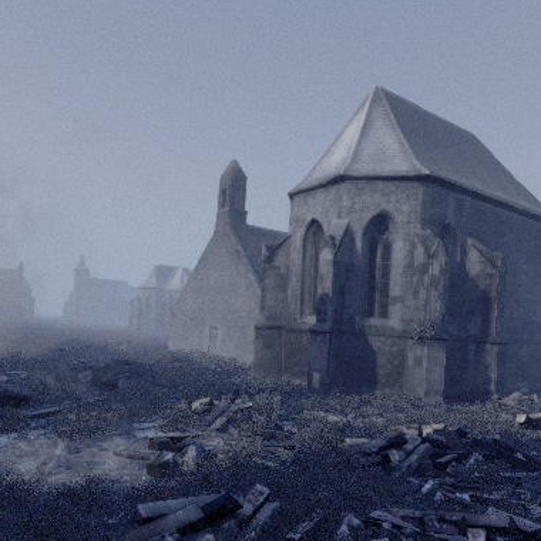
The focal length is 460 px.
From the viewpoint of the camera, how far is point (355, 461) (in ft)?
22.3

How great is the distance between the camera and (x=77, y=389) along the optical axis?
12.7 metres

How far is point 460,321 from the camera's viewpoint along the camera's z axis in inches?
649

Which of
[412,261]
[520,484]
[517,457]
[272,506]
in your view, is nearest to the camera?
[272,506]

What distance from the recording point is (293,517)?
480 cm

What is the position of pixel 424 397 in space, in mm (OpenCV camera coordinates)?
(4694, 3901, 13554)

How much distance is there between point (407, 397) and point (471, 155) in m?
12.2

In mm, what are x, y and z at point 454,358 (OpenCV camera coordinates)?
(6519, 3141, 15926)

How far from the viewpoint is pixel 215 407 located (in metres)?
9.77

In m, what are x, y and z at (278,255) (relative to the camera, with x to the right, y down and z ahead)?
(0.31, -0.50, 17.68)

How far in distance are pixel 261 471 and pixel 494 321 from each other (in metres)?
12.1

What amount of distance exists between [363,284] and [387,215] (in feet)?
7.96

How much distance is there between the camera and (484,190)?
18.0 metres

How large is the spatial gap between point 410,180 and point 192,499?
43.9ft

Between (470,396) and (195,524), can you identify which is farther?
(470,396)

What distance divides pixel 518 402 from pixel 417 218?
6.57m

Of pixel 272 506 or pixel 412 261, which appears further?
pixel 412 261

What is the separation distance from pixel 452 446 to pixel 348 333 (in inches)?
283

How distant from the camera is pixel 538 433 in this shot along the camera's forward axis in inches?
396

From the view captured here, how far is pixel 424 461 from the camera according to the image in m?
7.67

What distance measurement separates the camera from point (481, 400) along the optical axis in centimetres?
1525

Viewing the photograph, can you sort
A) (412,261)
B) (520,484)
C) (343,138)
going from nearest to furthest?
(520,484) < (412,261) < (343,138)

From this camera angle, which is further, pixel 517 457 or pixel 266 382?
pixel 266 382
